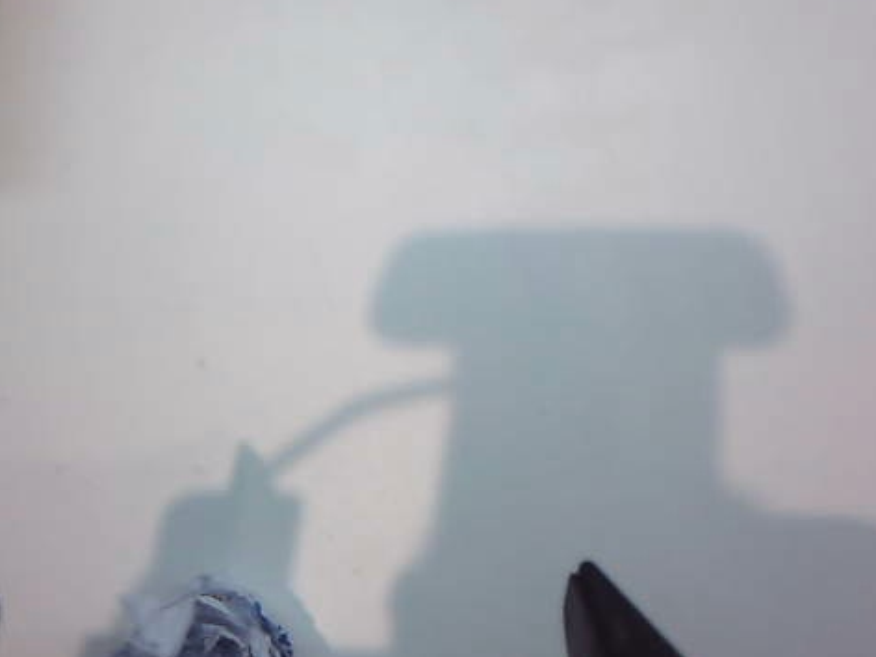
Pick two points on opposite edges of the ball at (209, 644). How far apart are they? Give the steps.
Actual size ≈ 3.3 cm
Edges: (117, 644), (292, 644)
Apparent size = 292 − 117 = 175 px
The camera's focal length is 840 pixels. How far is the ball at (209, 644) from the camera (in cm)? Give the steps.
Distance from the camera = focal length × actual size / apparent size = 840 × 3.3 / 175 = 15.8 cm
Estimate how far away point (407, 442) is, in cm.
18.5
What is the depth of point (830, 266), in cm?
18.0
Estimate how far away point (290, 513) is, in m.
0.186
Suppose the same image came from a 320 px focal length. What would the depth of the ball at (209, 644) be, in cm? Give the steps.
Distance from the camera = focal length × actual size / apparent size = 320 × 3.3 / 175 = 6.0 cm
